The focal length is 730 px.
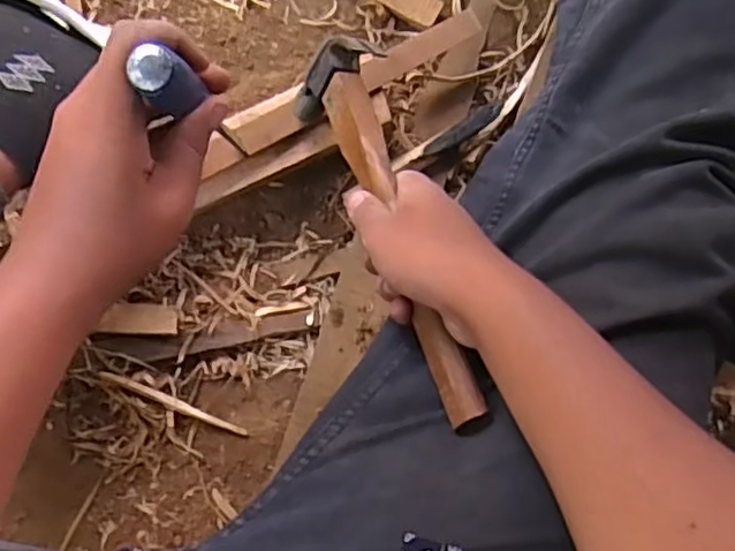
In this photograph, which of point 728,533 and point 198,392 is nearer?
point 728,533

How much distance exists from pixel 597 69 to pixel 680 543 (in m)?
0.361

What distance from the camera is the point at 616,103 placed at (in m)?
0.515

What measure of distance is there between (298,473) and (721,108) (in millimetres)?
365

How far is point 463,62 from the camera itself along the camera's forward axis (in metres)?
0.645

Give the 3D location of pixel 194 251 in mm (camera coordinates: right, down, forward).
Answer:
(-141, -19, 593)

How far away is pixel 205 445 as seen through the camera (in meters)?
0.587

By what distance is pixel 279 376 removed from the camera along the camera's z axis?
24.05 inches

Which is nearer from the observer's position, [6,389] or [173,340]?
[6,389]

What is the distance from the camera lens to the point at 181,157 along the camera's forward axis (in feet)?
1.199

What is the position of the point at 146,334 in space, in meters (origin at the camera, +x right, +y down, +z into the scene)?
(-0.172, 0.046, 0.569)

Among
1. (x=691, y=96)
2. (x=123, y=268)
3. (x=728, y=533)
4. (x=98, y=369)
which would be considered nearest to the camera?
(x=728, y=533)

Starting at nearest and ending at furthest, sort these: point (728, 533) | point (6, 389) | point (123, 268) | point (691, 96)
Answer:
point (728, 533)
point (6, 389)
point (123, 268)
point (691, 96)

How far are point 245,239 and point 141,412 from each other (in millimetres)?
161

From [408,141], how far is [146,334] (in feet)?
0.877

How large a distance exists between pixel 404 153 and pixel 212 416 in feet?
0.882

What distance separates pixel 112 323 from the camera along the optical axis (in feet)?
1.870

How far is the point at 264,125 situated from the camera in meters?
0.559

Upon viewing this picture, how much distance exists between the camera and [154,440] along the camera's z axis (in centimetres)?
58.0

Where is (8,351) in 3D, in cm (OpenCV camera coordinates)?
(-15.2, 3.2, 30.9)

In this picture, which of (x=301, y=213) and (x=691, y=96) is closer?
(x=691, y=96)

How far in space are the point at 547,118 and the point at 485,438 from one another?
24.1cm

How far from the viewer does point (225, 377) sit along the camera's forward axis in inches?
23.53
